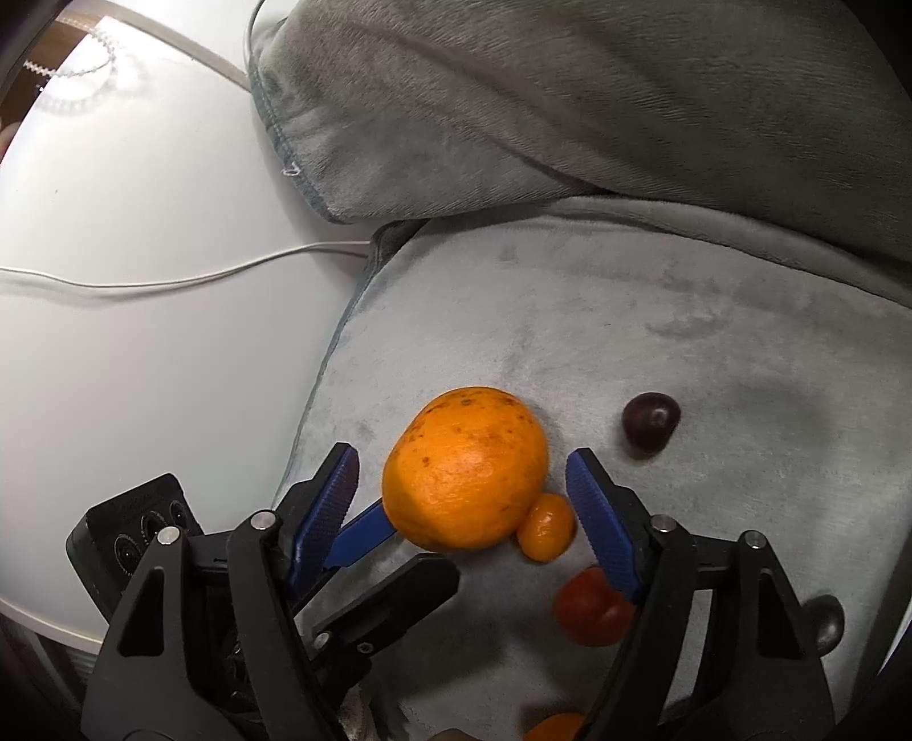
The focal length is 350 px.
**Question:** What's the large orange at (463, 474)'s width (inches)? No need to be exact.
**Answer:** 2 in

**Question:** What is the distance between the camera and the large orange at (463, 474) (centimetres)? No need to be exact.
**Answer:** 11 cm

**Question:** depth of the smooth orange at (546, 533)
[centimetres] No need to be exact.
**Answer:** 12 cm

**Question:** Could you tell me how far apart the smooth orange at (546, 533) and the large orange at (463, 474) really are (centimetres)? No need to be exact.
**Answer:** 5 cm

